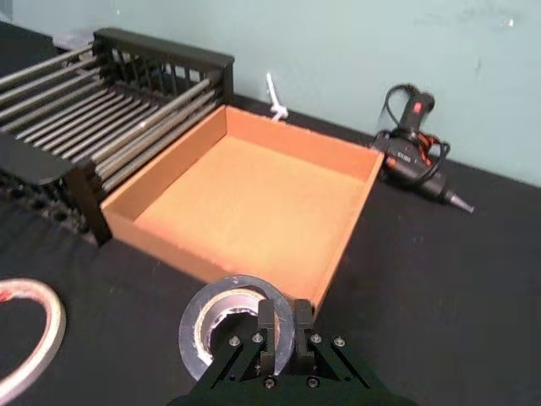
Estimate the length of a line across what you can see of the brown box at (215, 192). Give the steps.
Actual size ~ 20.1 cm
Edge pixels: (140, 170), (350, 234)
Size in the image = sqrt((350 - 140)**2 + (234 - 170)**2) = 220 px
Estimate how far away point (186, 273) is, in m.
0.282
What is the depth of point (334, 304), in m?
0.267
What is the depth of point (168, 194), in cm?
34.8
